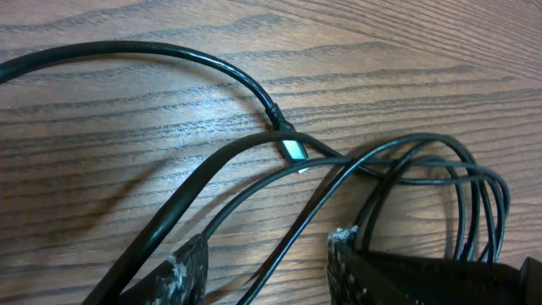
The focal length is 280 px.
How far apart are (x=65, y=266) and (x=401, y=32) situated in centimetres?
23.7

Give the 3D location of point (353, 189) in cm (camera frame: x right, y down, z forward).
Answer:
(5.2, 2.3, 17.5)

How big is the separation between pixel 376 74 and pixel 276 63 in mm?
75

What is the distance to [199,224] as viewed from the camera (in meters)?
0.13

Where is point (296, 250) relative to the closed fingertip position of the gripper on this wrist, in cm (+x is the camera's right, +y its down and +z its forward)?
(1.5, 2.1, 6.1)

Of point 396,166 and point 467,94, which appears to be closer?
point 396,166

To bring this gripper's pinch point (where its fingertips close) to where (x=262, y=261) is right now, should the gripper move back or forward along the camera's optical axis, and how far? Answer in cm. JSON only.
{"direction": "forward", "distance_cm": 5.2}

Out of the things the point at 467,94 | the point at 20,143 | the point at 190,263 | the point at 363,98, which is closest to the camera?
the point at 190,263

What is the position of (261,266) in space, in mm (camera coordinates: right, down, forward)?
(-6, 60, 146)

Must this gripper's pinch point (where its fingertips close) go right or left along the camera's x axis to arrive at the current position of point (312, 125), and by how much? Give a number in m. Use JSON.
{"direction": "right", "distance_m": 0.025}

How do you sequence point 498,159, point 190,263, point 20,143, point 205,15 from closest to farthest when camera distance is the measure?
point 190,263
point 20,143
point 205,15
point 498,159

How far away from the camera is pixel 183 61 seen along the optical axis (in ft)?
0.43

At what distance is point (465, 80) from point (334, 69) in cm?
13.9

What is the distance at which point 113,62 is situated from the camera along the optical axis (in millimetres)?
118

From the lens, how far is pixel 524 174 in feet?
0.89

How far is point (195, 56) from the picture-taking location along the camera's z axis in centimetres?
12.6

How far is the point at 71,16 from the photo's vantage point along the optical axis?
0.365 feet

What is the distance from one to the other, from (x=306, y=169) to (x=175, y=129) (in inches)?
2.89

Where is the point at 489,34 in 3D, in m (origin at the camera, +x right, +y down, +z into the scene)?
(0.197, -0.107, 0.246)

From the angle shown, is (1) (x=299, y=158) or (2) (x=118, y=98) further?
(1) (x=299, y=158)

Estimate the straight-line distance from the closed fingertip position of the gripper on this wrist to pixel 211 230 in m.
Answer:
0.05

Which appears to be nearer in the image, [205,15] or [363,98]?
[205,15]

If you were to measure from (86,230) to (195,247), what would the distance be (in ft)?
0.21

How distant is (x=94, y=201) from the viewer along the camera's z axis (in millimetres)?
114

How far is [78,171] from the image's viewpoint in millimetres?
112

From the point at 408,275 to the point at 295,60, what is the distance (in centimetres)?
12.7

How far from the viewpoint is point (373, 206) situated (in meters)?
0.18
